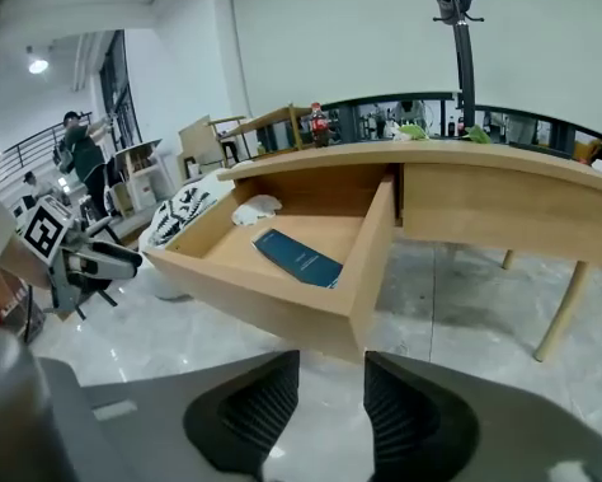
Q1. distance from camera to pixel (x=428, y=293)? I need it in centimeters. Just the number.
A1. 49

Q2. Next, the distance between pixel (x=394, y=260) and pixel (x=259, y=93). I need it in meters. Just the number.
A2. 1.70

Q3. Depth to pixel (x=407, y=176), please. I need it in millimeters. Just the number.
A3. 207

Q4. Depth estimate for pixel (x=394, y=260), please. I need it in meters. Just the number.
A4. 0.66

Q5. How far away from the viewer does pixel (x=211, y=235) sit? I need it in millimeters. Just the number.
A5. 375

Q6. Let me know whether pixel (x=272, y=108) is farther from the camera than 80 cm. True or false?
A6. true

